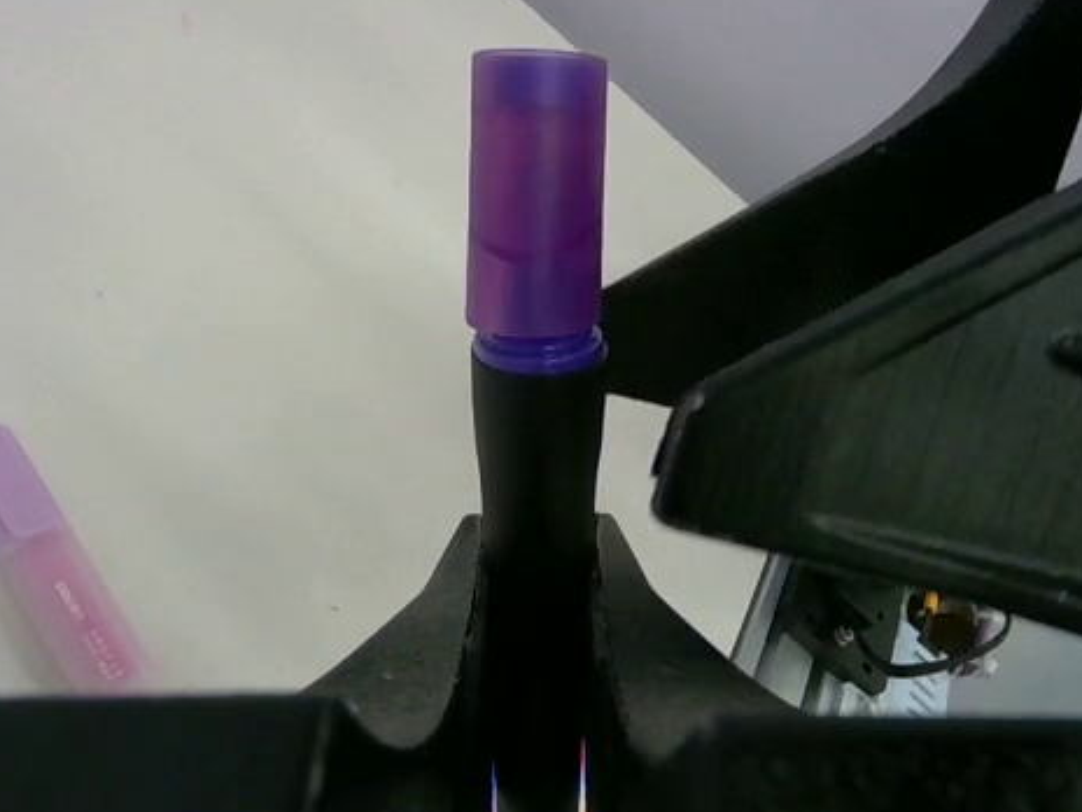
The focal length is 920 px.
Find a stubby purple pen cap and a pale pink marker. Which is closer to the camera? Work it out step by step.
Stubby purple pen cap: pixel (539, 101), depth ≈ 9.5 cm
Pale pink marker: pixel (19, 523), depth ≈ 28.8 cm
Depths: 9.5 < 28.8
Answer: stubby purple pen cap
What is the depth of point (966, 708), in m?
0.514
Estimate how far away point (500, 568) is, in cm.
11.4
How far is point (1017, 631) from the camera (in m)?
0.584
